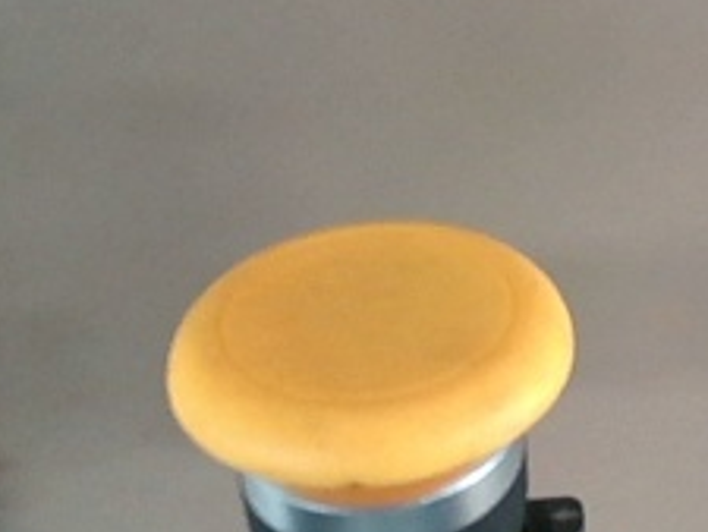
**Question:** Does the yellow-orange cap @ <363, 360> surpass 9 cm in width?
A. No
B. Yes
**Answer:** A. No

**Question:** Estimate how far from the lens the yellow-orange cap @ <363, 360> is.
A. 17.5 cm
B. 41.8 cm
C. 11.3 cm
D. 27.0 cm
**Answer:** C. 11.3 cm

